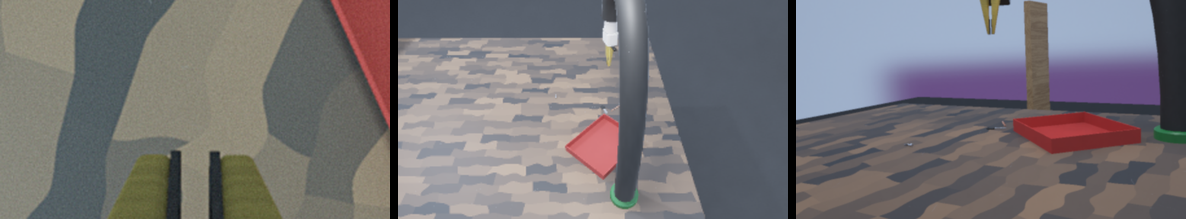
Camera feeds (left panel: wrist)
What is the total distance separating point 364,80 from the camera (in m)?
0.337

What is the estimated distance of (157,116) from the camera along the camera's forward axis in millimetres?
350

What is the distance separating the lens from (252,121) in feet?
1.149

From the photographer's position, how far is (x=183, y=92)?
1.123 ft

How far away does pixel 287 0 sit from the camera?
316 mm

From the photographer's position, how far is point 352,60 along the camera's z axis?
0.331 metres

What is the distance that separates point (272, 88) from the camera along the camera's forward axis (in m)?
0.340
